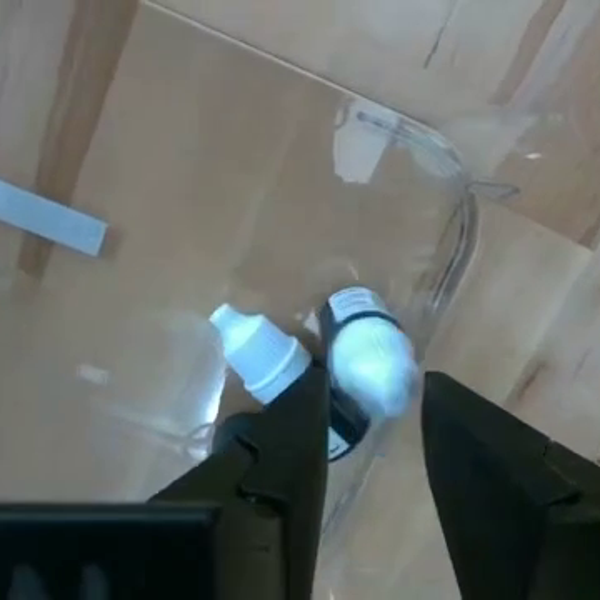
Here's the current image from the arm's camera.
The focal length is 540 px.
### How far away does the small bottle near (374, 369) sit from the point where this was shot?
Approx. 117 millimeters.

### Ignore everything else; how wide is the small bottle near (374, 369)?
Approx. 20 millimeters.

